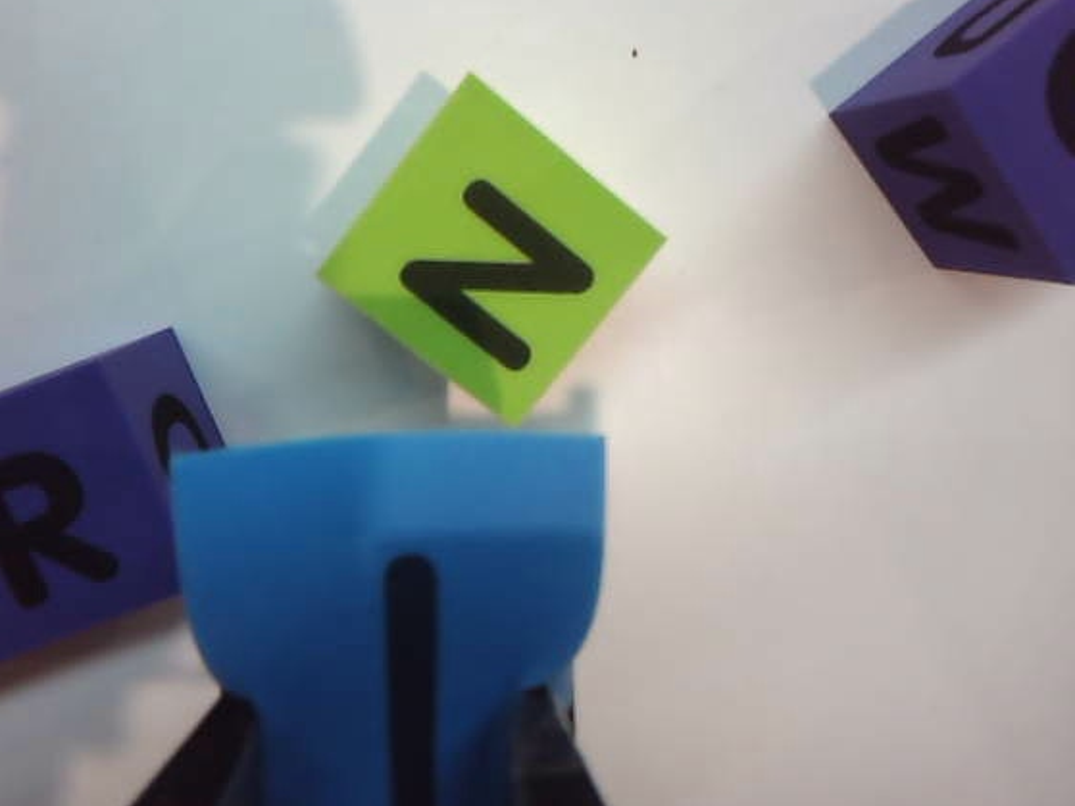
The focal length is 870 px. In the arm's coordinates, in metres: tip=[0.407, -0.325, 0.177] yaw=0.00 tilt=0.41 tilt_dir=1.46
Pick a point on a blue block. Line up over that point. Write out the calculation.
Blue block: pixel (385, 583)
Where the gripper would land: (391, 692)
Error right in the picture ≈ -0.001 m
Error up in the picture ≈ 0.011 m
Picture right, in the arm's axes = (cos(yaw), sin(yaw)) = (cos(0.00), sin(0.00)) = (1.000, 0.000)
Picture up, in the arm's axes = (-sin(yaw), cos(yaw)) = (0.000, 1.000)
Move = error right × picture right + error up × picture up = -0.001 × (1.000, 0.000) + 0.011 × (0.000, 1.000) = (-0.001, 0.011) m
New position = tip + move = (0.407, -0.325) + (-0.001, 0.011) = (0.406, -0.314) m
Distance to move = √((-0.001)² + 0.011²) = 0.011 m
Lined up to begin with (within 0.02 m)? 0.011 < 0.02, so yes
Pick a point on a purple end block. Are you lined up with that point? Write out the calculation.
Purple end block: pixel (25, 501)
Where the gripper would land: (391, 692)
Error right in the picture ≈ -0.075 m
Error up in the picture ≈ -0.001 m
Picture right, in the arm's axes = (cos(yaw), sin(yaw)) = (cos(0.00), sin(0.00)) = (1.000, 0.000)
Picture up, in the arm's axes = (-sin(yaw), cos(yaw)) = (0.000, 1.000)
Move = error right × picture right + error up × picture up = -0.075 × (1.000, 0.000) + (-0.001) × (0.000, 1.000) = (-0.075, -0.001) m
New position = tip + move = (0.407, -0.325) + (-0.075, -0.001) = (0.332, -0.326) m
Distance to move = √((-0.075)² + (-0.001)²) = 0.075 m
Lined up (within 0.02 m)? 0.075 ≥ 0.02, so no
